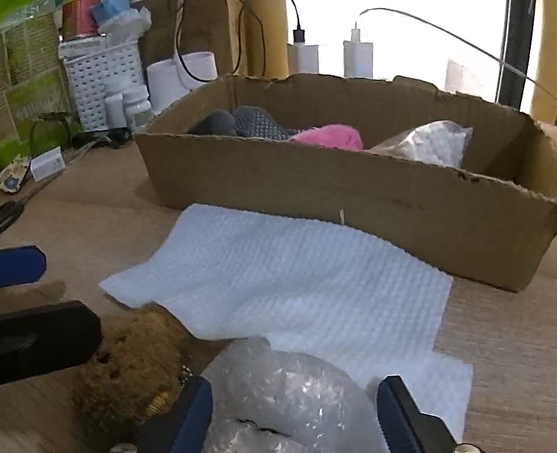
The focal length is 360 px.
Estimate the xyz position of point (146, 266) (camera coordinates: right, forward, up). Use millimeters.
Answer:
(-80, 205, -22)

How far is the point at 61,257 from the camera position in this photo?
0.765 feet

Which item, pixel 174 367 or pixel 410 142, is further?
pixel 410 142

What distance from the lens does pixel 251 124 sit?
251mm

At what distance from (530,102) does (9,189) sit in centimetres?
111.5

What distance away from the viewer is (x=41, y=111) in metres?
0.374

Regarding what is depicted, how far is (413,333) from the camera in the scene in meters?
0.142

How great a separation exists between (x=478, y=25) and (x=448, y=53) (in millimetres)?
452

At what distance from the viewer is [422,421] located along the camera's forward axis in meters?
0.079

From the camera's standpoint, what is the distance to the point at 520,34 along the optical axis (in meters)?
0.866

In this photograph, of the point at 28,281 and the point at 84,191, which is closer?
the point at 28,281

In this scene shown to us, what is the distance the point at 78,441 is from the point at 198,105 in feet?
0.833

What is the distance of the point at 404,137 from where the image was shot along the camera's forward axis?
7.51 inches

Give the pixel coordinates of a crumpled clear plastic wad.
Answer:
[270,449]

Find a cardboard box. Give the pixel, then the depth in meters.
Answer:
[358, 187], 0.173 meters

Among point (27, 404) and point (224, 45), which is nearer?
point (27, 404)

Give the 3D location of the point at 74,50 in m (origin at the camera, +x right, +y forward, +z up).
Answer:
(-0.256, 0.364, 0.235)

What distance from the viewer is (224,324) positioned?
0.511 ft

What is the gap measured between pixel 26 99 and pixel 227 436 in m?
0.465
